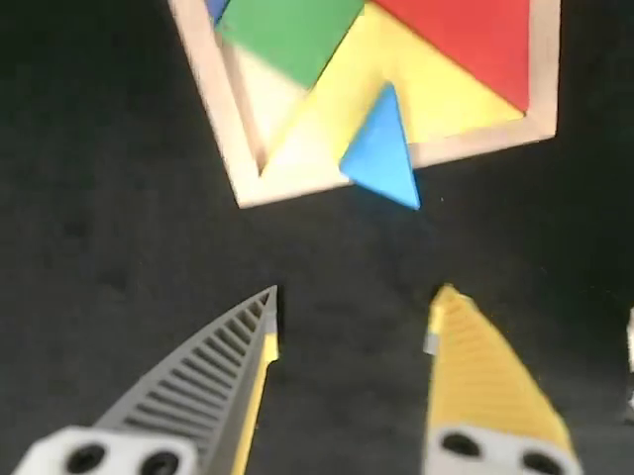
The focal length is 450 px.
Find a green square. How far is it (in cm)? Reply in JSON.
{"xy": [293, 35], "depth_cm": 14.5}
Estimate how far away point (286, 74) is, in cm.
15.1
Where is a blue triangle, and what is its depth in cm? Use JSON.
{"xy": [380, 152], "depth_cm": 15.4}
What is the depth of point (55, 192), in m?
0.176
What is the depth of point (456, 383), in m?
0.093
